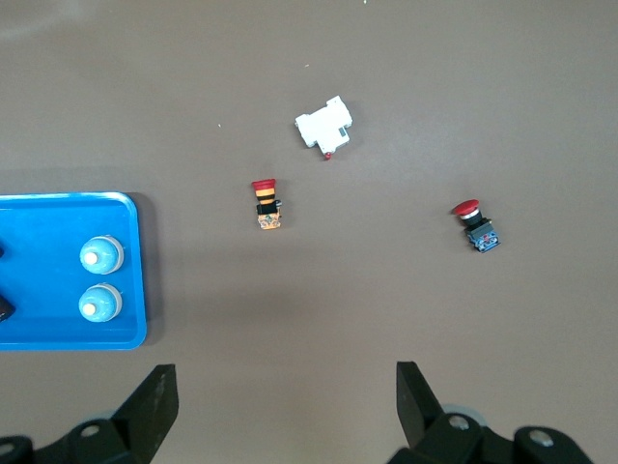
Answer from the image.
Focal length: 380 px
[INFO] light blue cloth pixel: Light blue cloth not found.
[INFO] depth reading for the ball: Not in the image.
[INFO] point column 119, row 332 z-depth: 0.638 meters.
